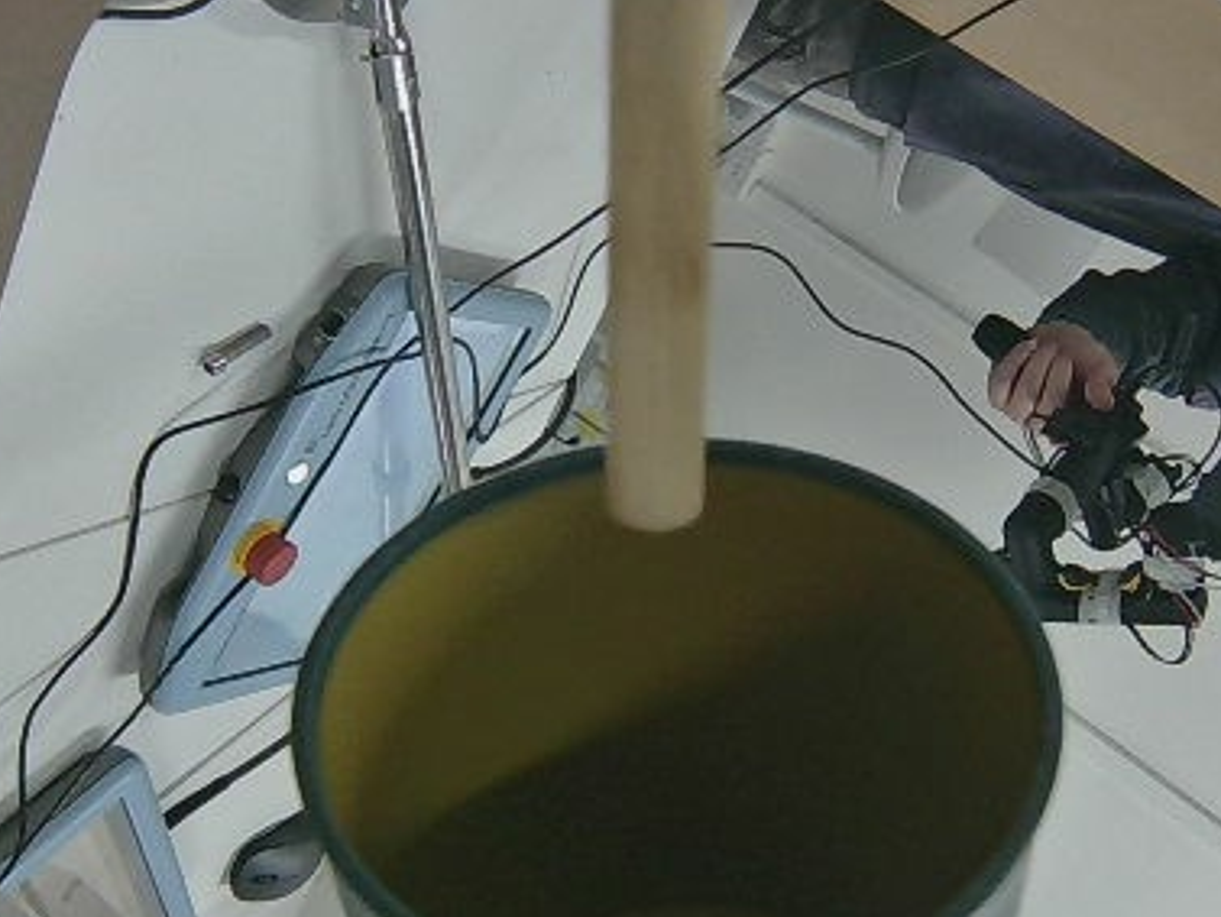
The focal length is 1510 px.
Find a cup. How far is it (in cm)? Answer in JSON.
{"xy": [678, 805], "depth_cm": 20.7}
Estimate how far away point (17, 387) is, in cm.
64.0
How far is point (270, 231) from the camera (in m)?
0.728
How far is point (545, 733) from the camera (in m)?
0.196
